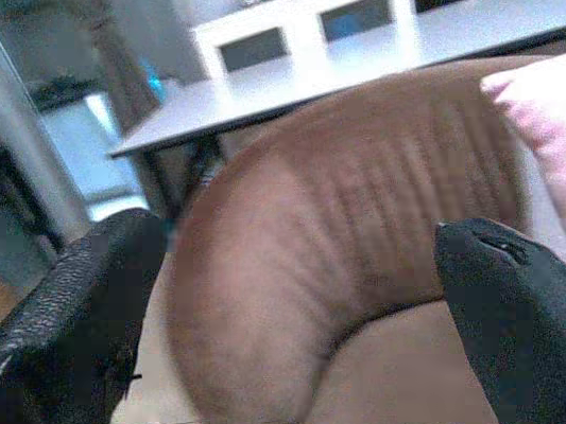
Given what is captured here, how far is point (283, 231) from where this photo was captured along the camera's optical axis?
2.277 ft

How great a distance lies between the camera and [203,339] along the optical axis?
0.574 m

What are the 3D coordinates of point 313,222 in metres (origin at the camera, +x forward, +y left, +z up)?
(0.723, -0.052, -0.016)

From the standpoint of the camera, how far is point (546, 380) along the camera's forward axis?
6.6cm

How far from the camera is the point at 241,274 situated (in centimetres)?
62.8

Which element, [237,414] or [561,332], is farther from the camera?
[237,414]

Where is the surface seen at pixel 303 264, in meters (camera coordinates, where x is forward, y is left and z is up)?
(0.705, -0.033, -0.084)

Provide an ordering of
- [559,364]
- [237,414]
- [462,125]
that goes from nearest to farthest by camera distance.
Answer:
1. [559,364]
2. [237,414]
3. [462,125]

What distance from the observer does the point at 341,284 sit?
0.746m

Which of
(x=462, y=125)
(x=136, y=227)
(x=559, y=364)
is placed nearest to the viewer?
(x=559, y=364)

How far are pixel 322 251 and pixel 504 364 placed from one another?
65.0cm

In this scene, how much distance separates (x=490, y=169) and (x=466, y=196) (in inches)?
2.24

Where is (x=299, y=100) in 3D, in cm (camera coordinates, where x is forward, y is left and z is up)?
(88.4, -3.6, 23.0)

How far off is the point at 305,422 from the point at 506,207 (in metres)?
0.460

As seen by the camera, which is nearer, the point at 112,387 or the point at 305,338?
the point at 112,387

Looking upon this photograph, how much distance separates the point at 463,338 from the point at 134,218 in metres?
0.074

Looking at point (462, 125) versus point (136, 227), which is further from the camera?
point (462, 125)

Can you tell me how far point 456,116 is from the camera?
727 millimetres

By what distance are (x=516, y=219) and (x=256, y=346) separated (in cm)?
44.3

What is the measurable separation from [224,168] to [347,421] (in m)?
0.442

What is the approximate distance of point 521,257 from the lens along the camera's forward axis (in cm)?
7.8

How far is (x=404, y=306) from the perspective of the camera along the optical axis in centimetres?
79.8

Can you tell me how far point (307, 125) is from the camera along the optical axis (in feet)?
2.512
